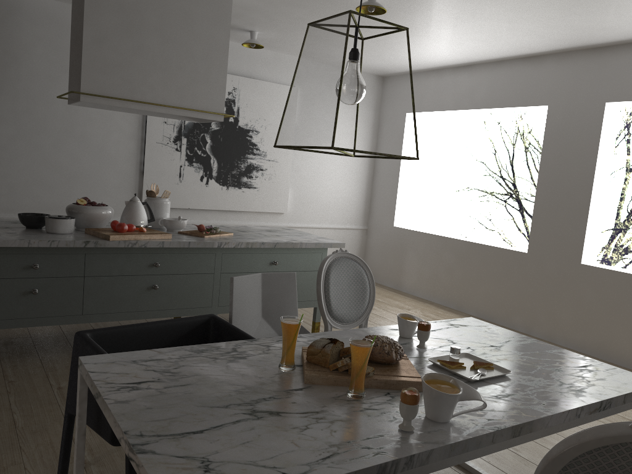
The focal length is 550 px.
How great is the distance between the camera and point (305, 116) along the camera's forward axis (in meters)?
1.52

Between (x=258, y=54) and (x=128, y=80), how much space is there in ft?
7.84

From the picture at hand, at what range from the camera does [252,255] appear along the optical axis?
364cm

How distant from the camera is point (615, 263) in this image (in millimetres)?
4525

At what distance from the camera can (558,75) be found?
14.9 feet

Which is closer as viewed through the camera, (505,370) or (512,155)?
(505,370)

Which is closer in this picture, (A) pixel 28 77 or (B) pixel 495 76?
(A) pixel 28 77

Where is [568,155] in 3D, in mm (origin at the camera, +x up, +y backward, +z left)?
(665, -4451, -2050)

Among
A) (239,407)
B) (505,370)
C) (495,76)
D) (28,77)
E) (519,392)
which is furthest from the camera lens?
(495,76)

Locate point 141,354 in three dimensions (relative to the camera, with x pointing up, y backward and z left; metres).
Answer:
(-0.37, -1.73, 0.55)

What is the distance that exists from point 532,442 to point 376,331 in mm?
1099

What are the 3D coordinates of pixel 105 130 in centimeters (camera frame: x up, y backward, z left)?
(93, -477, 184)

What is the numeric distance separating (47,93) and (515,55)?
3.96m

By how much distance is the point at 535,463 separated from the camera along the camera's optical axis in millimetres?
2466

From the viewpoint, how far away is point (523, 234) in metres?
5.25

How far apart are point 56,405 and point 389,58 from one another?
4.25 metres

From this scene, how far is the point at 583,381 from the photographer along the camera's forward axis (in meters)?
1.88

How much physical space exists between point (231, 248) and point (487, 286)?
268cm

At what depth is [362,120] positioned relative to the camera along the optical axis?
20.6 feet

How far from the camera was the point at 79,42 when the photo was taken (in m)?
3.22

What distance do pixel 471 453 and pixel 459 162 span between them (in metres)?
4.87

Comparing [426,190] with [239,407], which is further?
[426,190]

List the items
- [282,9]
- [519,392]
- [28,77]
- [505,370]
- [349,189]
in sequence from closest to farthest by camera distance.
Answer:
[519,392]
[505,370]
[282,9]
[28,77]
[349,189]
